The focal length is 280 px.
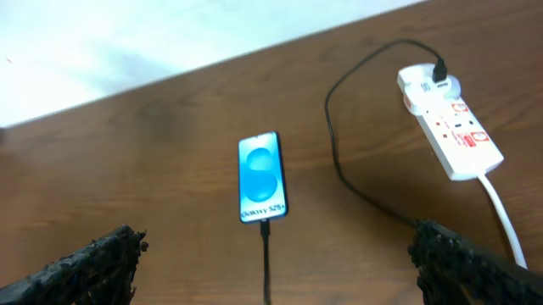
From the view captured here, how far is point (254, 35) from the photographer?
0.61m

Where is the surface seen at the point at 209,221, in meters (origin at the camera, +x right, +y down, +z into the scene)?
(-0.096, 0.112, 0.440)

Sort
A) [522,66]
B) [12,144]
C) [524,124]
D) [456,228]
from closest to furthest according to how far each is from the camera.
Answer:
1. [456,228]
2. [524,124]
3. [522,66]
4. [12,144]

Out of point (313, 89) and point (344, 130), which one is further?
point (313, 89)

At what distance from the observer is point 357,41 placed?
1.848ft

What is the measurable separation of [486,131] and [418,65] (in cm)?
14.4

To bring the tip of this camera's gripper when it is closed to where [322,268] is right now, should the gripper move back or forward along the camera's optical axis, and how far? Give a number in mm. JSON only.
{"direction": "forward", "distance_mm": 259}

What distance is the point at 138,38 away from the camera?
598 millimetres

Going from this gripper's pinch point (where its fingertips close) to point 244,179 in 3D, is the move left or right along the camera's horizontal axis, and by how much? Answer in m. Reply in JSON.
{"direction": "left", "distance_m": 0.040}

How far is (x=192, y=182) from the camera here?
493 millimetres

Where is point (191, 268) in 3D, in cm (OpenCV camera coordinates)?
(-11.5, 17.4, 40.7)

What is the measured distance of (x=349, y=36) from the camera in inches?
22.85

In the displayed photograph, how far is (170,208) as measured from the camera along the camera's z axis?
0.48 metres

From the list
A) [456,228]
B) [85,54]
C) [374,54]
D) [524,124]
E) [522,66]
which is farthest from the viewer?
[85,54]

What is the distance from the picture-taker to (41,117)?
76.5 cm

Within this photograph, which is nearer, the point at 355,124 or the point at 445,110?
the point at 445,110

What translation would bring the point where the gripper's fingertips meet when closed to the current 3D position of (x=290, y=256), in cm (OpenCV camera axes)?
(3.0, 10.8, 27.9)

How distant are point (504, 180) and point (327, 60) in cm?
35.6

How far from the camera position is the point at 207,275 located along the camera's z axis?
1.292 feet

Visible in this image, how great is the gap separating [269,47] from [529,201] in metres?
0.53

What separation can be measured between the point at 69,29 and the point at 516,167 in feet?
2.67

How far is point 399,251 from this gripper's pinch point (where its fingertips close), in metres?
0.30

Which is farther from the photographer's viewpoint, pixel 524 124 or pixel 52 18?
pixel 52 18

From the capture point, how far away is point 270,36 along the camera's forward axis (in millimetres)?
618

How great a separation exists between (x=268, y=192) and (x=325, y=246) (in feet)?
0.38

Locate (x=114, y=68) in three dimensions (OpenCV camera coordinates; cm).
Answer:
(-36.9, -19.9, 65.2)

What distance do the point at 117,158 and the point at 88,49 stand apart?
25.5 centimetres
